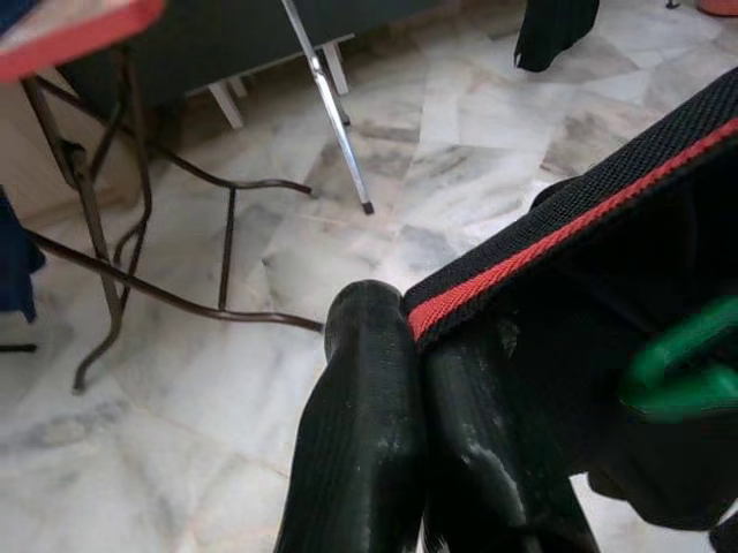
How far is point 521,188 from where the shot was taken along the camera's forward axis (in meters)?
1.08

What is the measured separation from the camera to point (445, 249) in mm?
1036

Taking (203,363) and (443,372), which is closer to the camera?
(443,372)

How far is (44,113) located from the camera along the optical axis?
2.146 ft

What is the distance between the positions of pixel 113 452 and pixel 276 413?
355 mm

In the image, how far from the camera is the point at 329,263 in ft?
3.61

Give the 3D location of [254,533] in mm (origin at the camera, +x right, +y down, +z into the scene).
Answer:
(-203, 440, 788)

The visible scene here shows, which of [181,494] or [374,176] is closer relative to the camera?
[181,494]

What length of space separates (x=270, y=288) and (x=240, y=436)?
0.35 metres

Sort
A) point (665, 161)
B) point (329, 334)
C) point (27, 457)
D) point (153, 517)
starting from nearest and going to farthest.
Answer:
point (665, 161), point (329, 334), point (153, 517), point (27, 457)

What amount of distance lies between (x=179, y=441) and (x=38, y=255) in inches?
20.92

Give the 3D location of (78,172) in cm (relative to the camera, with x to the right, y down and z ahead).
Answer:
(-46.2, -16.3, 72.5)

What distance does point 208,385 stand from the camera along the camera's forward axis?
3.215ft

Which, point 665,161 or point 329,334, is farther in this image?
point 329,334

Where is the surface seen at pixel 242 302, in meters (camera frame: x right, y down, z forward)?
(-0.306, 0.062, 1.092)

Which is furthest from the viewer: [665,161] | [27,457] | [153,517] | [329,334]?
[27,457]

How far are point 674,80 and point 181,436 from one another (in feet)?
4.66

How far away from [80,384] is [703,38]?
1776mm

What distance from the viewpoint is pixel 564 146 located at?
1.12m

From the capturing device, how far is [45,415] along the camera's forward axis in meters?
1.05

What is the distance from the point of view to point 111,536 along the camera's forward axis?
0.84 meters

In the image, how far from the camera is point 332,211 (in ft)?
3.94

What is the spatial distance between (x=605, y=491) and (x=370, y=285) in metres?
0.24
